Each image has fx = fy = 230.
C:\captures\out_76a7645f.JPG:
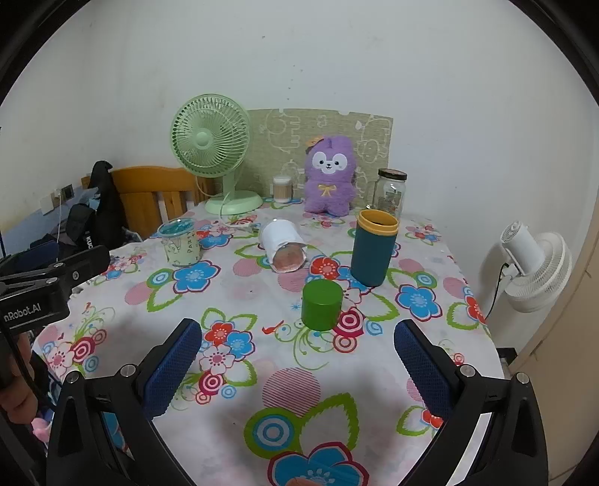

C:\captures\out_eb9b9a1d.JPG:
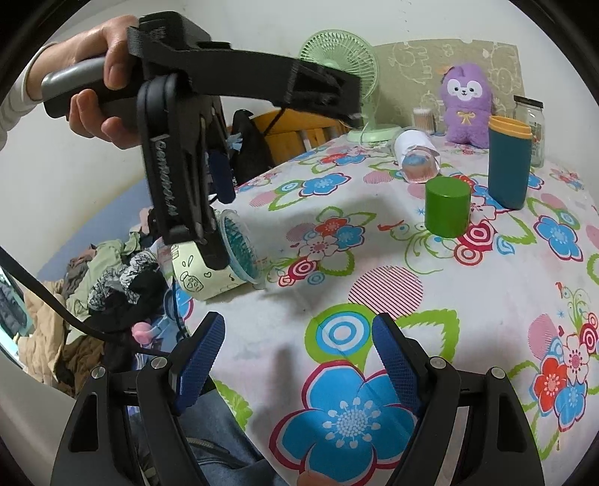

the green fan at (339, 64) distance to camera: 391mm
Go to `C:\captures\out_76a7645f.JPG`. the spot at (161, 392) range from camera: 64mm
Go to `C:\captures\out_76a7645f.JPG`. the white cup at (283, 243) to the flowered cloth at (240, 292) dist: 100mm
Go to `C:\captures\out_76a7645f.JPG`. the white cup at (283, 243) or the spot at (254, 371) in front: the spot at (254, 371)
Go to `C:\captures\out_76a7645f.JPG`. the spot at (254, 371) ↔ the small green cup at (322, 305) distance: 108mm
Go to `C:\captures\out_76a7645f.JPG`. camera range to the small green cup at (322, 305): 259mm
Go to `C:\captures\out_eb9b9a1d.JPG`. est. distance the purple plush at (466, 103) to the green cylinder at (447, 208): 403mm
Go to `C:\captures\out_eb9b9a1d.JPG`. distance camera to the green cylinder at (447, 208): 179mm
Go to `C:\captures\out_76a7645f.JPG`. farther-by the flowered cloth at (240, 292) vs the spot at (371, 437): 180mm
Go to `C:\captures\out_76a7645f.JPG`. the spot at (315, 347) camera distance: 258mm
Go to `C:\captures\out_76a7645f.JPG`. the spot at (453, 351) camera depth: 236mm
